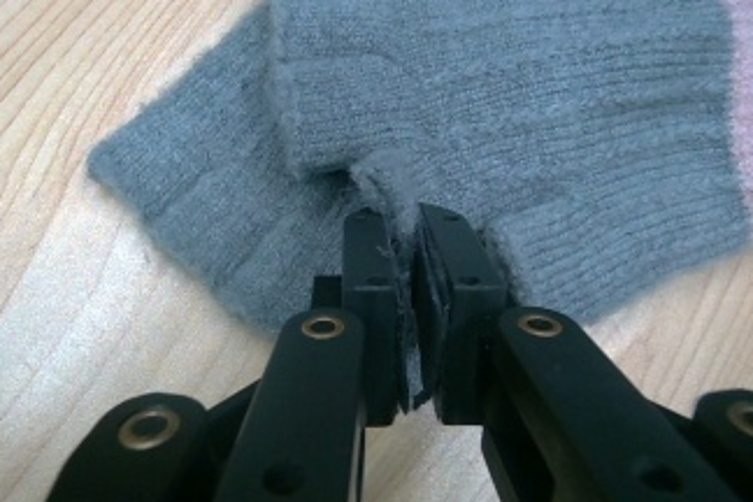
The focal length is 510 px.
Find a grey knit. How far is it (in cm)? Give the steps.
Pixel: (512, 101)
Opposite edges: (91, 157), (728, 143)
Size in the image = √((728 - 91)² + (157 - 143)²) = 637 px
Actual size ≈ 15.6 cm
Distance = focal length · actual size / size in the image = 510 · 15.6 / 637 = 12.5 cm
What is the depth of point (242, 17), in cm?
13.5
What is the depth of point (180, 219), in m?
0.11
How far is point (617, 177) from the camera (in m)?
0.12
